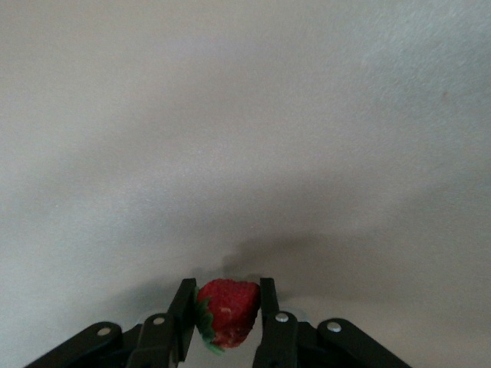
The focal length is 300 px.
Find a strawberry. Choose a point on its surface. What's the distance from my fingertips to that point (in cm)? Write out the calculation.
Where the fingertips would meet: pixel (227, 293), depth ≈ 16.4 cm
Strawberry: pixel (227, 303), depth ≈ 14.0 cm
Forward = object depth - fingertip depth = 14.0 - 16.4 = -2.4 cm
Right of the fingertips ≈ 0.1 cm
Down from the fingertips ≈ -0.4 cm
Distance = √(forward² + right² + down²) = √((-2.4)² + 0.1² + (-0.4)²) = 2.4 cm
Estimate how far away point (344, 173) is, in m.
0.153
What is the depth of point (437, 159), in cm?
14.0
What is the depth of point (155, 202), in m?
0.185
